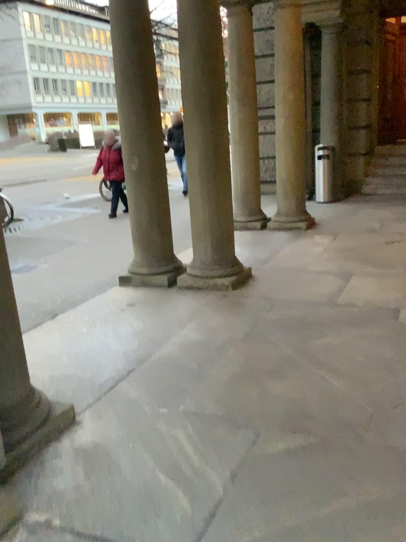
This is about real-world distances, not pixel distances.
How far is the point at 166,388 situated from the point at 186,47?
3059 mm

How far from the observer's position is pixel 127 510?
2.14 meters

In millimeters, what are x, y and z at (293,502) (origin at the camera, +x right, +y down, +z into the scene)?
(359, 922, 2118)

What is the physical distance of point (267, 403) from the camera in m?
2.91

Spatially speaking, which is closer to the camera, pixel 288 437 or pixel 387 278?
pixel 288 437

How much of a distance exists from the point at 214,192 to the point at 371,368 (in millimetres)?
2322

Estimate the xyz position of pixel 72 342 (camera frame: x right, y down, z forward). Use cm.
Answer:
(-97, 53, 400)

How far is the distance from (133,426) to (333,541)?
47.5 inches

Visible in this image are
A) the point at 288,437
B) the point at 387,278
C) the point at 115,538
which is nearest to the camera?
the point at 115,538

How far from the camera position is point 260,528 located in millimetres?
2000

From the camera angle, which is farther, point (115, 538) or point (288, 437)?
point (288, 437)

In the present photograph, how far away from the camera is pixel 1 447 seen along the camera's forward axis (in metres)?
2.24

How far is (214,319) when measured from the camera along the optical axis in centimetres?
428

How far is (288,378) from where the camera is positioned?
3.19 m

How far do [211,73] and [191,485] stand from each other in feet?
11.9

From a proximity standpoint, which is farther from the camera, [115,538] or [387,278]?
[387,278]

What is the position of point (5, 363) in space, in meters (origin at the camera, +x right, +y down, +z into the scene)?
(-0.95, 0.44, 2.61)

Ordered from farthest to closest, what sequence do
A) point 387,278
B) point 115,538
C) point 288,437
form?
point 387,278, point 288,437, point 115,538

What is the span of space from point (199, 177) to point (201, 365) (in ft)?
6.82

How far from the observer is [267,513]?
207cm

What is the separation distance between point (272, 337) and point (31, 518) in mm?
2119

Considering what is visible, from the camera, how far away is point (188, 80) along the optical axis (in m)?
4.82

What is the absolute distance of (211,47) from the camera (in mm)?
4687
